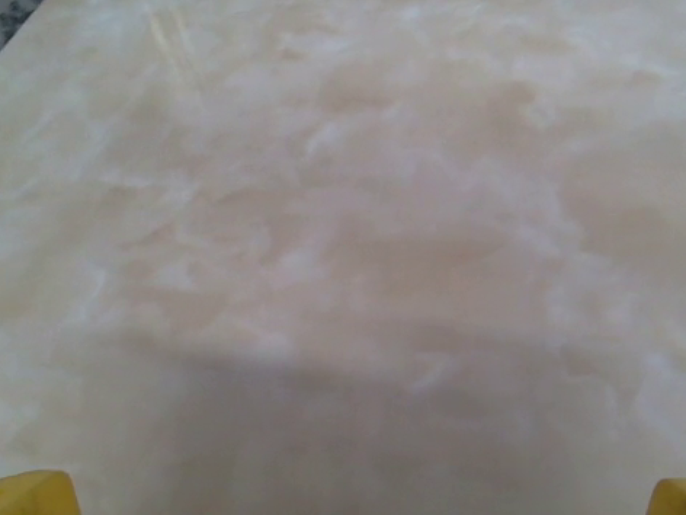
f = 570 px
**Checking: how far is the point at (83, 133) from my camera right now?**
24.4 centimeters

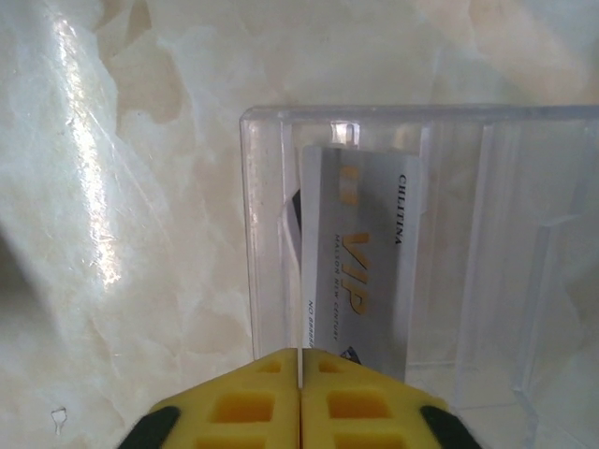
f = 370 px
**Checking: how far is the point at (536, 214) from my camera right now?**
14.0 centimeters

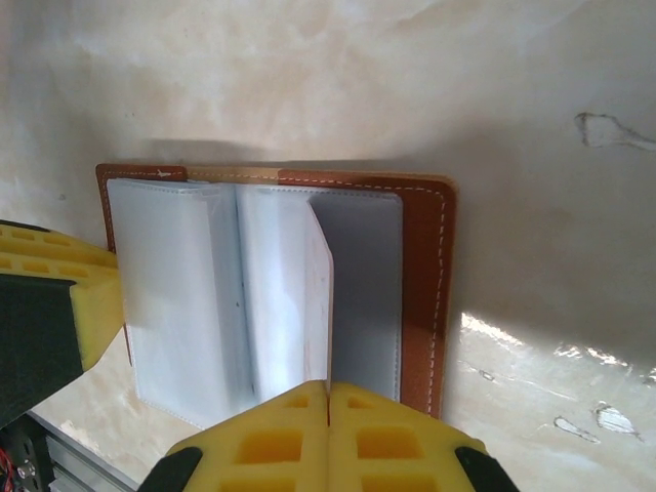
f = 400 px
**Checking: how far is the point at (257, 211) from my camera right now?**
13.8 centimeters

